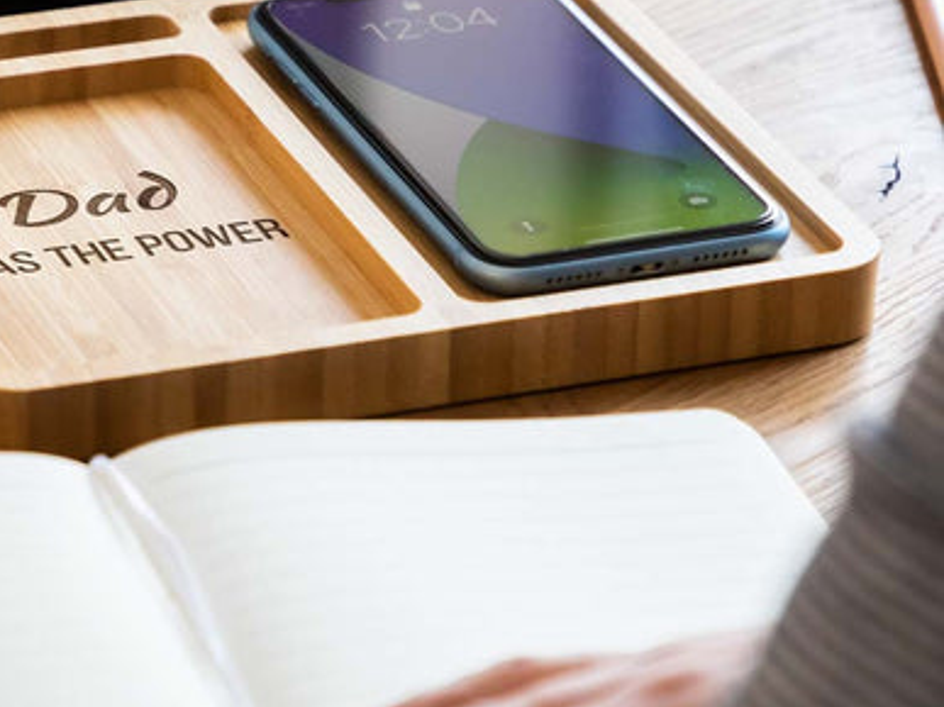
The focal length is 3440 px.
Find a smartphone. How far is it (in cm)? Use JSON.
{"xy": [518, 132], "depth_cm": 81.6}
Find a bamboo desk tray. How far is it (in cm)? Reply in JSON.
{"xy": [206, 213], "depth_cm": 80.5}
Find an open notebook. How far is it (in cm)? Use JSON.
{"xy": [218, 615], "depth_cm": 67.4}
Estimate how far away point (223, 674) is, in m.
0.663
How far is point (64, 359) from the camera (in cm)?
74.8
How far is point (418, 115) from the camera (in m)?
0.822
